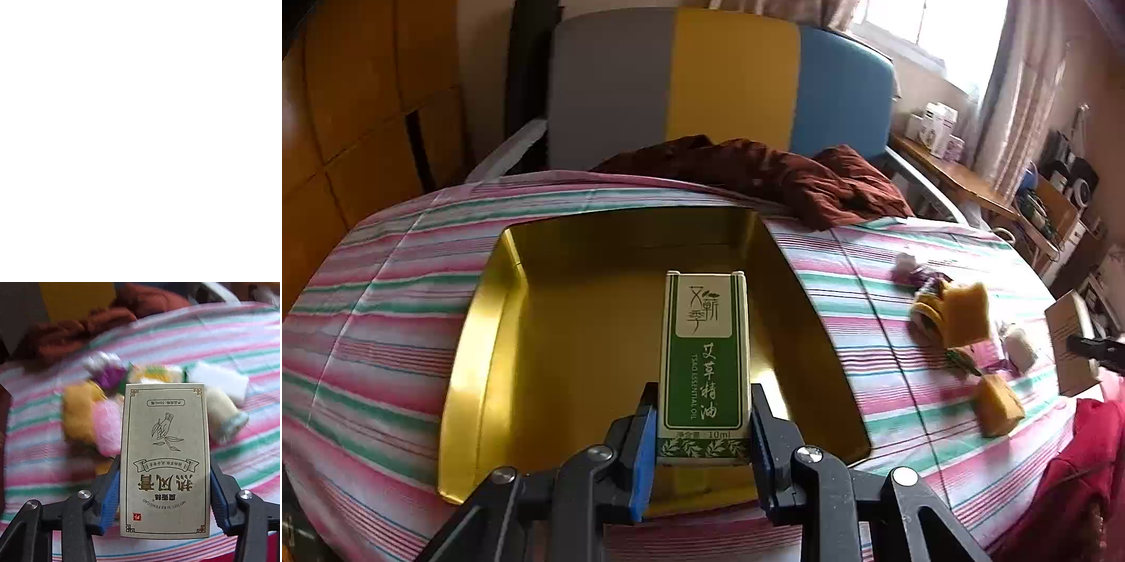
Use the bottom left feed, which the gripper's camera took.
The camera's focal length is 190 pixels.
Question: Please tell me the depth of the white bar located at [216, 380] as seen from the camera. (Unit: mm) Just the number.
Answer: 297

Question: The cream roll located at [224, 410] vs the beige carton located at [165, 458], which is nearer the lens?
Answer: beige carton

Question: What's the actual width across the beige carton located at [165, 458] (mm)? Just the number.
Answer: 49

Question: What's the distance from my viewpoint to the pink roller located at [108, 428] (mm)? Just the number.
Answer: 216

